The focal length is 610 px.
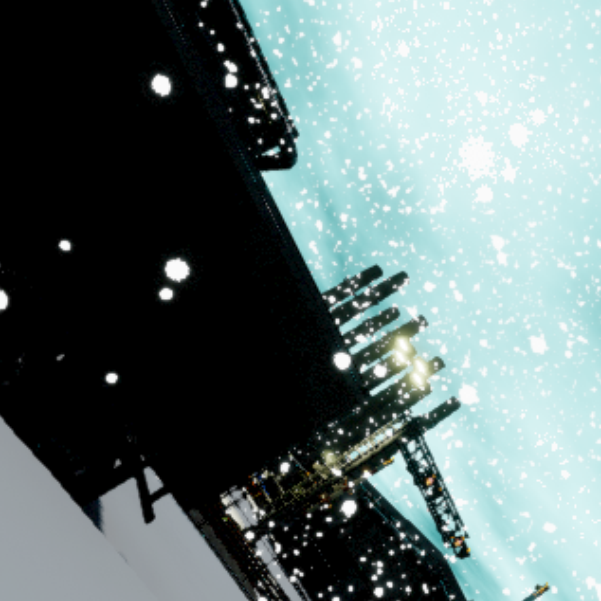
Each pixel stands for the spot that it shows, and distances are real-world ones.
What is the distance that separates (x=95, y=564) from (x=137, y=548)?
4.29 meters

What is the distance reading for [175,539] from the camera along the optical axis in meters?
12.5

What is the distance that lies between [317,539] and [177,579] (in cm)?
3712

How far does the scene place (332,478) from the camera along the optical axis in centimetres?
2559

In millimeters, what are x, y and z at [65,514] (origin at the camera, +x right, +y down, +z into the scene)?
(-2150, 2060, 5946)

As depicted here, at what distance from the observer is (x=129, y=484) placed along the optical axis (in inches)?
477

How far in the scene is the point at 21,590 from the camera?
4100mm

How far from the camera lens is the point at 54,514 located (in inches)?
222

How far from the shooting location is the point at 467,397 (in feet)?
17.3

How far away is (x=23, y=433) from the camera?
7149 mm

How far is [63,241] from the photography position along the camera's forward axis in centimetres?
660

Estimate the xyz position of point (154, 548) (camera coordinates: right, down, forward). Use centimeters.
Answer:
(-252, 447, 1087)

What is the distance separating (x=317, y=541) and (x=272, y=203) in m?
42.3

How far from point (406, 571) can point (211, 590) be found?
131ft

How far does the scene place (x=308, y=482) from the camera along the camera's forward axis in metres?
27.2

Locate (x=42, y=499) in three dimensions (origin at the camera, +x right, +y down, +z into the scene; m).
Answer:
(-2.23, 1.81, 5.67)

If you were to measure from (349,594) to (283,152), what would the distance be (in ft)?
115
